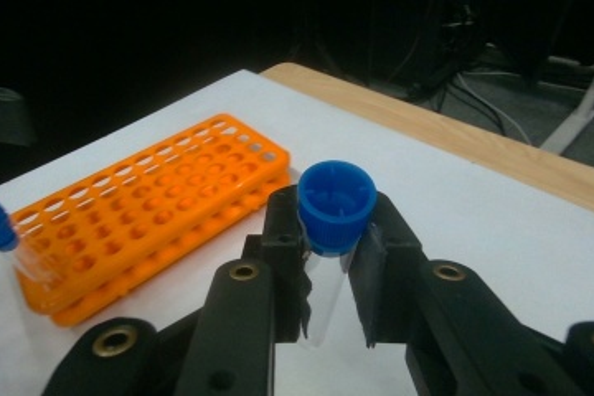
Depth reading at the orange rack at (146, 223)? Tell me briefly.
Around 0.298m.

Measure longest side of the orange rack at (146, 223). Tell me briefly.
I'd guess 0.240m.

